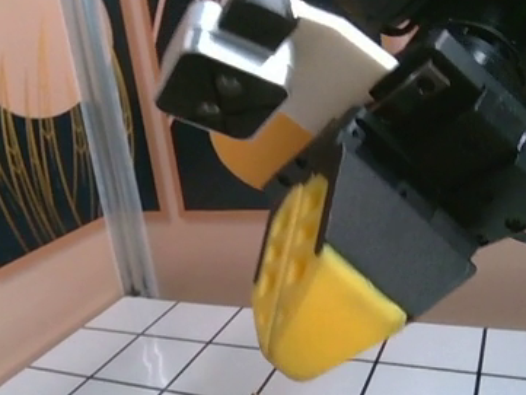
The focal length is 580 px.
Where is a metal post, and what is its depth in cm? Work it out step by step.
Location: (95, 92)
Opposite edges: (78, 88), (115, 80)
Apparent size = sqrt((115 - 78)^2 + (88 - 80)^2) = 38 px
Real size ≈ 5.5 cm
Depth = focal length * real size / apparent size = 580 * 5.5 / 38 = 83.9 cm
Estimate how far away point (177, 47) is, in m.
0.199
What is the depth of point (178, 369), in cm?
64.0
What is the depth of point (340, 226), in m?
0.168
